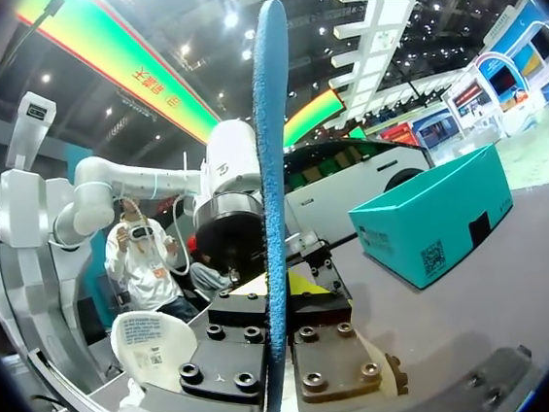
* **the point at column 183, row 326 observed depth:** 0.12 meters
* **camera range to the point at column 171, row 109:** 5.07 meters
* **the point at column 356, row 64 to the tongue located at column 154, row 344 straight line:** 8.07 meters
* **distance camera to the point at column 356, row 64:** 5.63 meters
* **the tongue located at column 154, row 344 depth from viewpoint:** 0.10 meters
